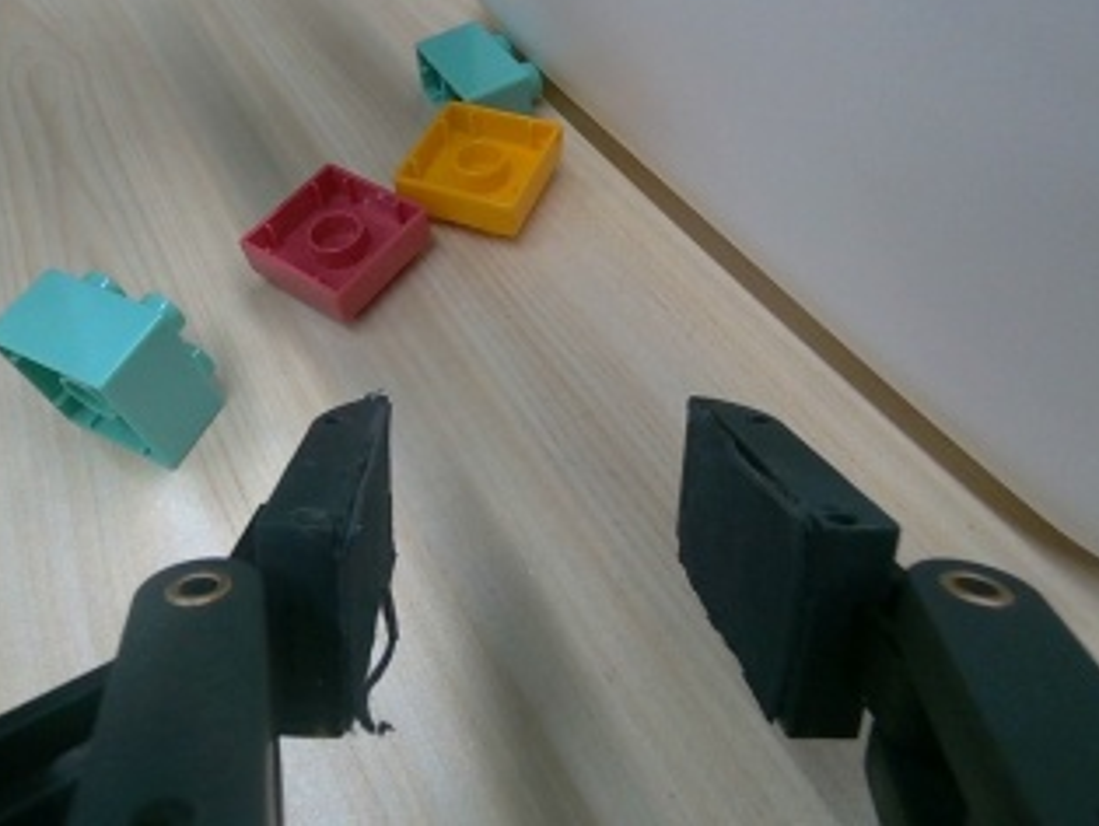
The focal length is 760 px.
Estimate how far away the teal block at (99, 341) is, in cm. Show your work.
Physical span: about 4.4 cm
Edge pixels: (38, 280), (199, 440)
Span in pixels = sqrt((199 - 38)^2 + (440 - 280)^2) = 227 px
Depth = focal length * physical span / span in pixels = 760 * 4.4 / 227 = 14.7 cm
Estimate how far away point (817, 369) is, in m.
0.159
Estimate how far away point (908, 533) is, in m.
0.138
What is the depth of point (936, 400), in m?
0.135
